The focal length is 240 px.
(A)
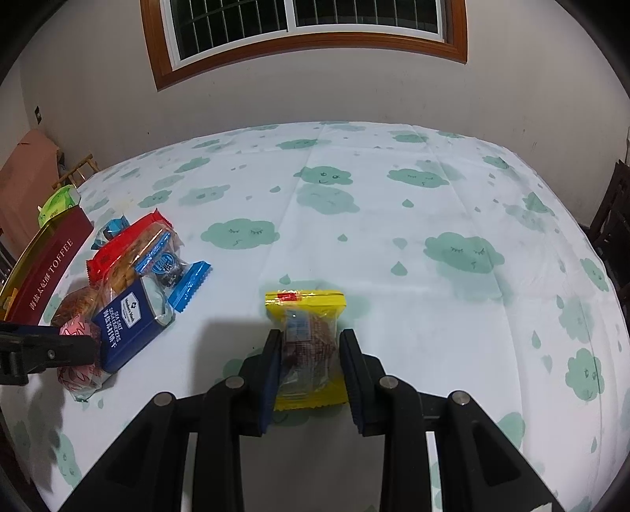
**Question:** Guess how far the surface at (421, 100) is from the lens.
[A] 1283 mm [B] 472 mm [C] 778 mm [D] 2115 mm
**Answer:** [C]

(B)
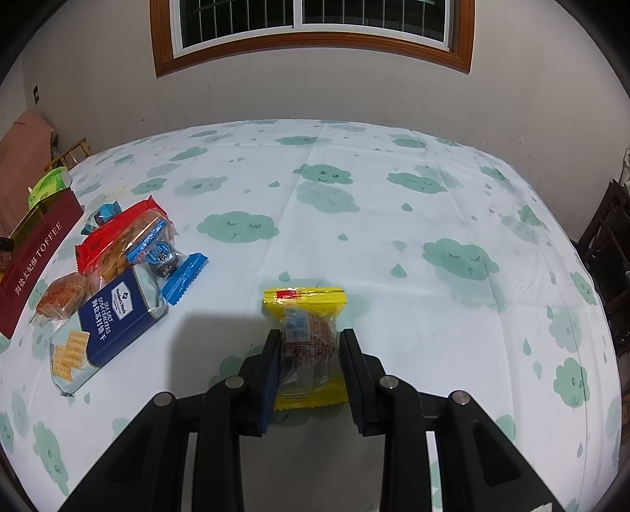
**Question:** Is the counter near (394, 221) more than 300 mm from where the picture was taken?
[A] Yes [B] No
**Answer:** [B]

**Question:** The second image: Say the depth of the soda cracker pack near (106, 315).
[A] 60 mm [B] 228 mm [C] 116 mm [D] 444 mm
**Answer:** [C]

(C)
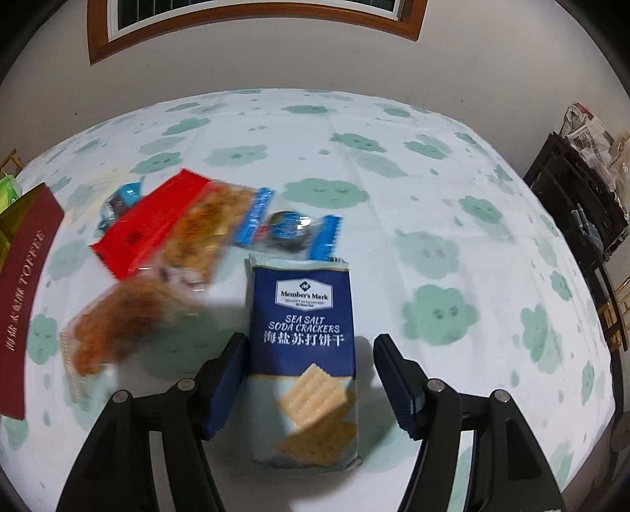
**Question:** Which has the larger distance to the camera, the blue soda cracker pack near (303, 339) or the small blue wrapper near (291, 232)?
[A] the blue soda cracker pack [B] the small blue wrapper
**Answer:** [B]

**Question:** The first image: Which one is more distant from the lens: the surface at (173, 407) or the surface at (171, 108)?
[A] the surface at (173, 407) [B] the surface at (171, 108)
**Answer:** [B]

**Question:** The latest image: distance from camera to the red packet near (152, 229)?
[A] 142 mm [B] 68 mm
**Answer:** [A]

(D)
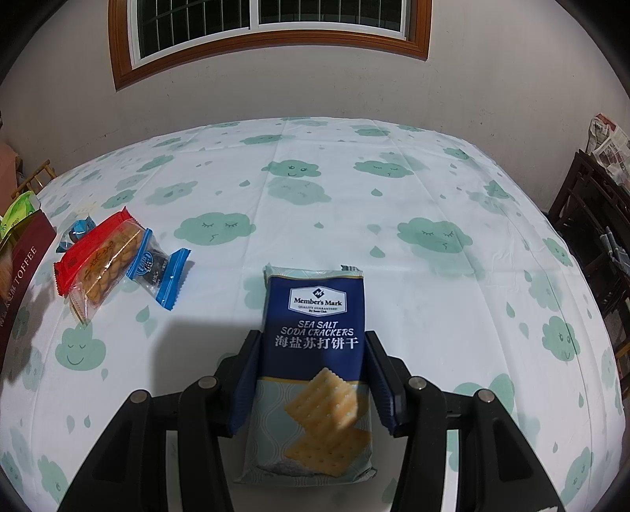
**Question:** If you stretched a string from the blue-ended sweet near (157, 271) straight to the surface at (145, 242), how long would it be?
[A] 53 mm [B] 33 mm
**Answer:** [B]

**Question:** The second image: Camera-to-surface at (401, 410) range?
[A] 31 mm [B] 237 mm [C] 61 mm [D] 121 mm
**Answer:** [C]

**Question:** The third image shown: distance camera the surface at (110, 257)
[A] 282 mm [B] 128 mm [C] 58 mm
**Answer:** [B]

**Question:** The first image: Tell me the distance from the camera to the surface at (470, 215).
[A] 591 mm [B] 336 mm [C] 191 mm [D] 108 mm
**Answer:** [C]

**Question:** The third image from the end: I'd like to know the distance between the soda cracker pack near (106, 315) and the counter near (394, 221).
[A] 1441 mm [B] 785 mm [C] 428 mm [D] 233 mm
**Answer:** [D]

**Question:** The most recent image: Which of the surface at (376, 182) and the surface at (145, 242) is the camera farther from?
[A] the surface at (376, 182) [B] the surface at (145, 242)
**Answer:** [A]

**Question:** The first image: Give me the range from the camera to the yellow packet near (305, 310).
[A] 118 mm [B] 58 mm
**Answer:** [A]

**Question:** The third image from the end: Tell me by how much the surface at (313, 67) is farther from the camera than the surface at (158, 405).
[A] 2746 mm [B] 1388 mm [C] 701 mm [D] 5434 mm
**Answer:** [C]

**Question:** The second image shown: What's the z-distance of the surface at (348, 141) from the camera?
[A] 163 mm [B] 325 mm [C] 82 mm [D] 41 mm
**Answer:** [B]

